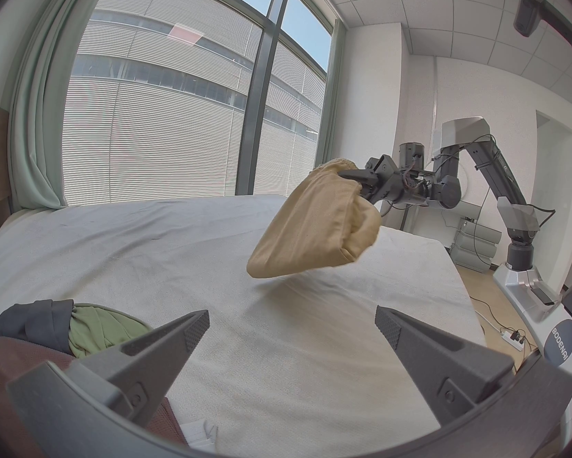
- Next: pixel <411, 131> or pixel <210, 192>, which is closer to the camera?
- Pixel <210, 192>.
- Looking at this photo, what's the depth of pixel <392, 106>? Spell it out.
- One hundred fifty-eight centimetres.
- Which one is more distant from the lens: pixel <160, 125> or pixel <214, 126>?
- Pixel <214, 126>.
